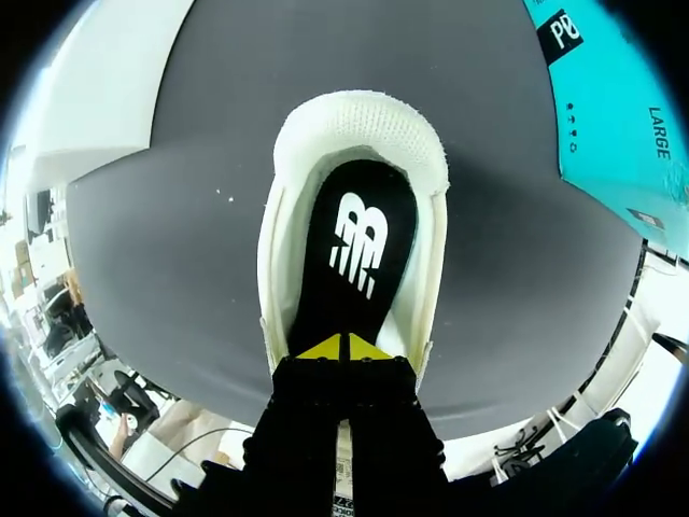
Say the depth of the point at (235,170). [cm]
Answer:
15.7
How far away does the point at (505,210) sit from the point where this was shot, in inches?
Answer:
6.0
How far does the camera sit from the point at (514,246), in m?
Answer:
0.159
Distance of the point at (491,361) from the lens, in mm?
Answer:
197
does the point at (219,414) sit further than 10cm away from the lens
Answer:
Yes.
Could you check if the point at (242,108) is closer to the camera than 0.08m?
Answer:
No.
